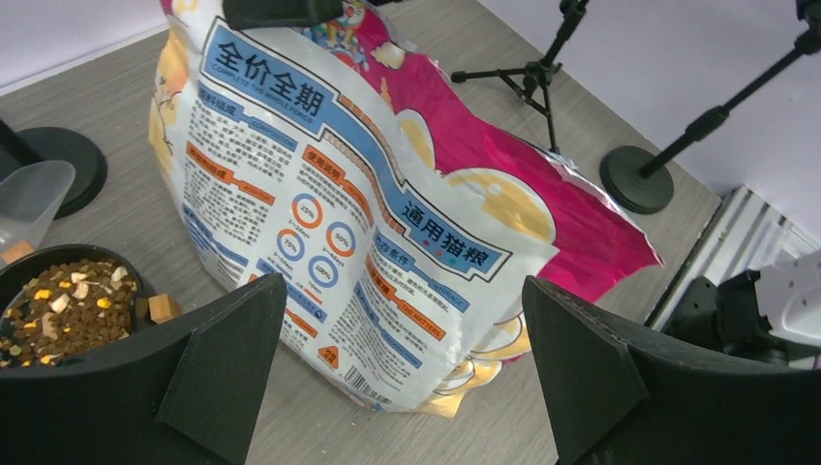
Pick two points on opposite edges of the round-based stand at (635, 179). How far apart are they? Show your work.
Physical span ≈ 10.5 cm
Edges: (609, 153), (663, 207)
Span in the image = √((663 − 609)² + (207 − 153)²) = 76 px
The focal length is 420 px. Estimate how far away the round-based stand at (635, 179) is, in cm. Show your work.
Depth = focal length × physical span ÷ span in the image = 420 × 10.5 ÷ 76 = 58.0 cm
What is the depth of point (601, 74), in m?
0.670
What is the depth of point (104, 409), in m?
0.061
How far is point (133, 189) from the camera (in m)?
0.452
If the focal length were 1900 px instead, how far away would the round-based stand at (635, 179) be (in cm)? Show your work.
Depth = focal length × physical span ÷ span in the image = 1900 × 10.5 ÷ 76 = 262.5 cm
